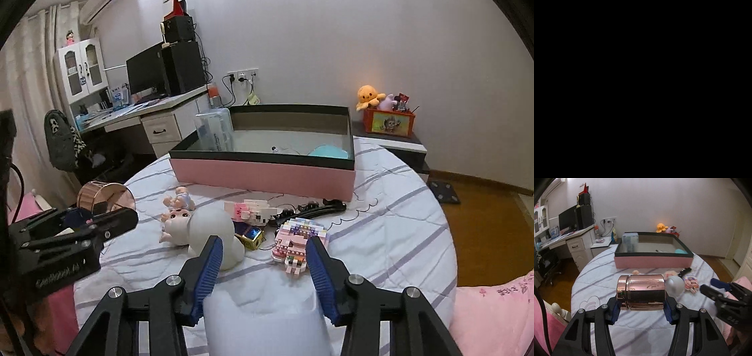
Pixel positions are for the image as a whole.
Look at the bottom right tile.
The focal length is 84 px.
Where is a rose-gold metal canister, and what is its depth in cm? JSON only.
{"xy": [640, 292], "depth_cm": 8.7}
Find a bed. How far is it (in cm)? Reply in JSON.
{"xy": [599, 276], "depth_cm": 23.6}
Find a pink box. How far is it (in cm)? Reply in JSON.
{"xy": [654, 261], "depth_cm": 26.1}
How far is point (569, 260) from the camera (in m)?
1.515
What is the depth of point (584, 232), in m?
0.853
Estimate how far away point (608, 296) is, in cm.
18.5
